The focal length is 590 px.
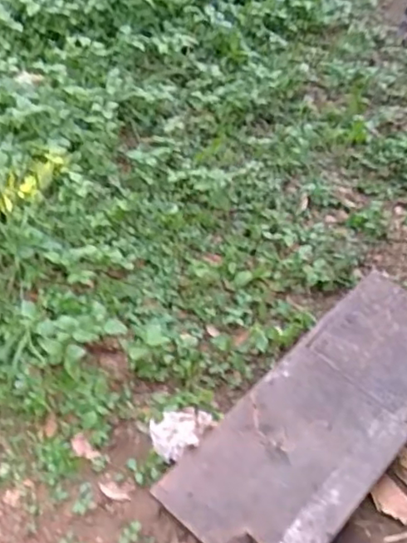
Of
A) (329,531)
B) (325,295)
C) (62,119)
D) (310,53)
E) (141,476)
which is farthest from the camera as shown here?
(310,53)

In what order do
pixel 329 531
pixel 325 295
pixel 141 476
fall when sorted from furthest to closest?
pixel 325 295 → pixel 141 476 → pixel 329 531

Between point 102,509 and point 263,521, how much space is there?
0.277 m

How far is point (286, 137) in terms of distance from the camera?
1.474 m

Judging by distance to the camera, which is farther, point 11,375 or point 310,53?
point 310,53

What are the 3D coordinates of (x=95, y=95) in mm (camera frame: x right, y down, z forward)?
(-250, -406, 1429)

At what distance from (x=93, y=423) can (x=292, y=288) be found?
519 mm

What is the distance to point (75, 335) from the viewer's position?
1.123 m

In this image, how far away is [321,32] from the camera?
1.578 m

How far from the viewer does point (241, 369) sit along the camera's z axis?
118.2cm

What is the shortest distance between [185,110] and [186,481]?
947 mm

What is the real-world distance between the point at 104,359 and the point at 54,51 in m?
0.851

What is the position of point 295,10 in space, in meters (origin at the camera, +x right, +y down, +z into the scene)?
(0.236, -0.664, 1.572)

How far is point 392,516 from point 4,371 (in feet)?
2.476

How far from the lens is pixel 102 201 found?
4.476 ft

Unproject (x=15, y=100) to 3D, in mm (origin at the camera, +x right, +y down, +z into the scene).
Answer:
(-425, -386, 1393)

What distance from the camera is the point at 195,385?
1.150 metres

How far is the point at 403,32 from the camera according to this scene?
1566mm

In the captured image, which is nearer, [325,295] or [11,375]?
[11,375]

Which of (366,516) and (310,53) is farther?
(310,53)

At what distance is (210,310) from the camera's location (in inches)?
49.02

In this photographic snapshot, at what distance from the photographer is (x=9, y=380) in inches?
43.50

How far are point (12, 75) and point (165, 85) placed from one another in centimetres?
37.1
